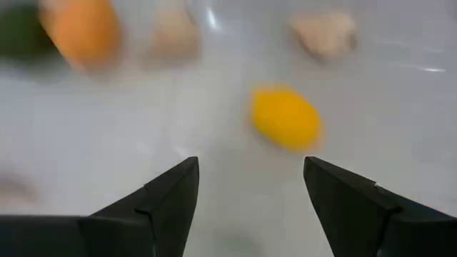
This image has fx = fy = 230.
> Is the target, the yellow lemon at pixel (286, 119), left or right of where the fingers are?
right
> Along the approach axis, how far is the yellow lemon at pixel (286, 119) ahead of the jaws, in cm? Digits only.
9.3
